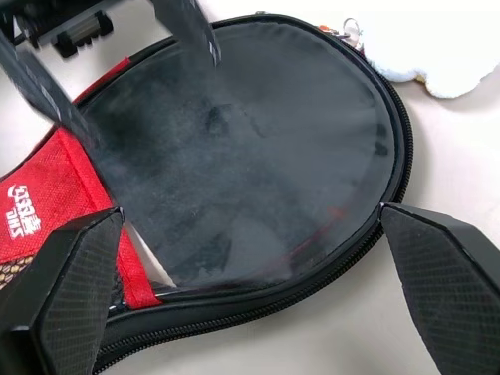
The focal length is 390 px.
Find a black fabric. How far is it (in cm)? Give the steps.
Pixel: (245, 167)
Opposite edges: (135, 226), (362, 72)
Span in the image = √((362 − 135)² + (226 − 72)²) = 274 px
Physical span ≈ 14.4 cm
Depth = focal length × physical span ÷ span in the image = 390 × 14.4 ÷ 274 = 20.5 cm
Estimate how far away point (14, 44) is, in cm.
18.6
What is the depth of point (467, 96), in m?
0.21
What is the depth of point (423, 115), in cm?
20.7
